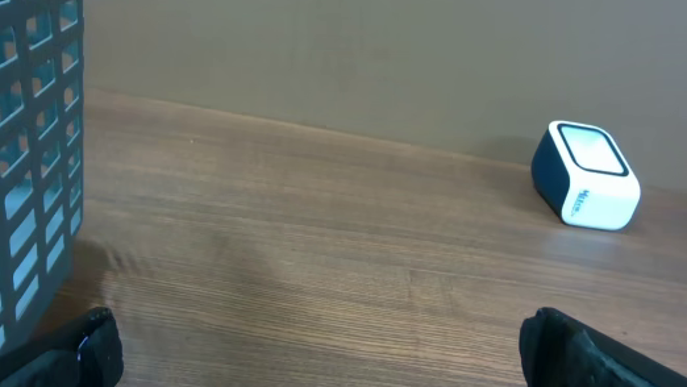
camera to pixel (153, 8) distance pls
Report lengths in cm. Just the number. -> 55.3
Report the depth value at pixel (599, 158). Report lengths in cm. Just the number. -> 52.1
quick check: pixel (437, 119) or pixel (150, 246) closer to cam? -> pixel (150, 246)
Taking depth into account, what's the distance between pixel (437, 119) and pixel (532, 242)? Report lengths in cm. Just the number. -> 23.0
quick q: pixel (566, 385) under 6 cm from the cam? (yes/no) -> no
Depth check: which is nearer the camera, pixel (532, 242) or pixel (171, 58)? -> pixel (532, 242)
I need the actual distance from pixel (153, 8) to pixel (599, 158), not the on-screen one. Report lengths in cm. Just the number. -> 60.0
